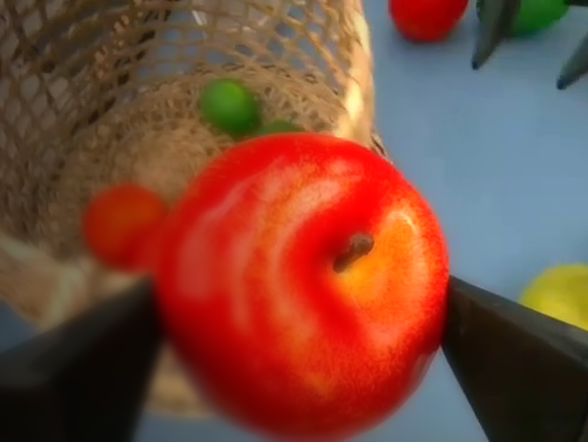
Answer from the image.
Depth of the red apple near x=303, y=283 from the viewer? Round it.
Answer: 0.08m
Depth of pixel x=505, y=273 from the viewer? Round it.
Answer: 0.34m
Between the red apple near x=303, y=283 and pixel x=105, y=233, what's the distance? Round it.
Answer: 0.29m
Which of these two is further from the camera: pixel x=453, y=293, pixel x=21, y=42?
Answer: pixel x=21, y=42
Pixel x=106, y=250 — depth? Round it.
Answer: 0.33m
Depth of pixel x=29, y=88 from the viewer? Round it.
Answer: 0.34m
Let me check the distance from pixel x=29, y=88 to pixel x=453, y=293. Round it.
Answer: 0.40m
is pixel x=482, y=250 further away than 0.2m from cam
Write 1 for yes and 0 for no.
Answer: 1
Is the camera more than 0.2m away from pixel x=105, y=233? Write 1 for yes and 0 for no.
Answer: 1
